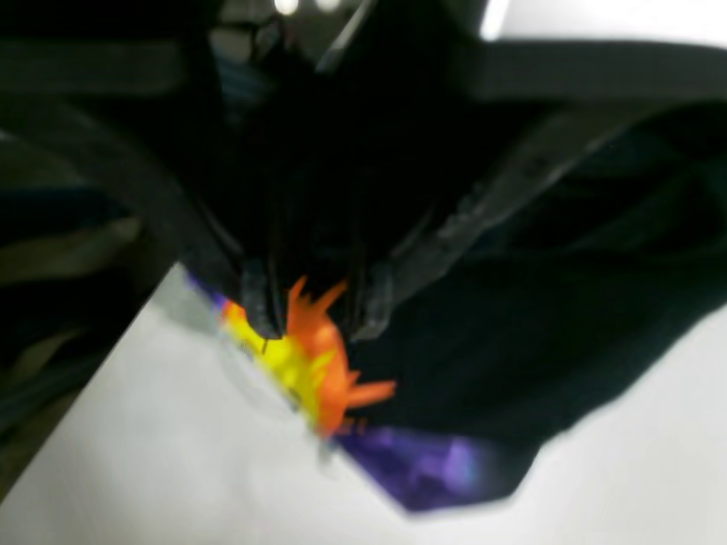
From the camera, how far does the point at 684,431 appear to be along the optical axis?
0.214 meters

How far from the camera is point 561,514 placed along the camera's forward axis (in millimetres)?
239

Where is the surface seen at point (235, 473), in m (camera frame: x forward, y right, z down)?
(0.290, -0.097, 0.151)

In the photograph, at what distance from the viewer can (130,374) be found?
0.972 feet

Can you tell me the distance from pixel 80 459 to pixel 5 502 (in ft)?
0.470

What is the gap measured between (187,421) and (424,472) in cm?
21.1

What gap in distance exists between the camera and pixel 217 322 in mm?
266

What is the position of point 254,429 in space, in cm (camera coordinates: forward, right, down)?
(27.7, -7.9, 11.4)

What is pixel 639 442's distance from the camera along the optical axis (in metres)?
0.221

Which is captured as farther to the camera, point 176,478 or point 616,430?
point 176,478

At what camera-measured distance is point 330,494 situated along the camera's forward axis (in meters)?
0.273

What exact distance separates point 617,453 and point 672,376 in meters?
0.049

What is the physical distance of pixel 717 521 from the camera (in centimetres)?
21.9

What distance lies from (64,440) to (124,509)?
0.261 feet

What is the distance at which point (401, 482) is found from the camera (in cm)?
16.2

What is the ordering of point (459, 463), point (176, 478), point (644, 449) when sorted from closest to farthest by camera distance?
1. point (459, 463)
2. point (644, 449)
3. point (176, 478)
